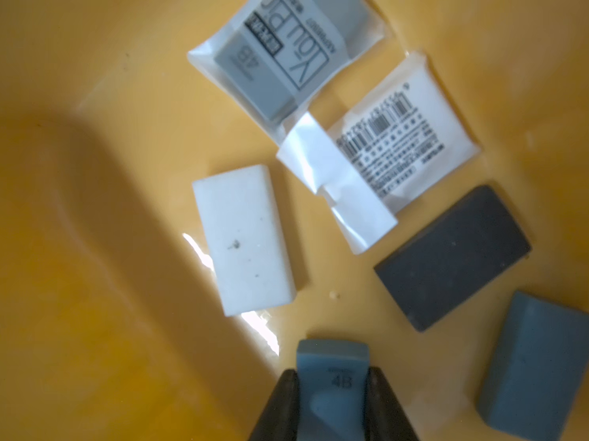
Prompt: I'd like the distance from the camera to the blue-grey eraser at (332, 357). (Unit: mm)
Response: 87 millimetres

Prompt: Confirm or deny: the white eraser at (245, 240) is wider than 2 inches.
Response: no

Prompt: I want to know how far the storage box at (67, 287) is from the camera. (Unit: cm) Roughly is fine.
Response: 8 centimetres

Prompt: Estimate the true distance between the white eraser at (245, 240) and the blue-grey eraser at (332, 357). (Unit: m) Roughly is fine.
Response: 0.05 metres

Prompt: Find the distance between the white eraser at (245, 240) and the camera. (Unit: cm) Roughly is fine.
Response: 9 centimetres

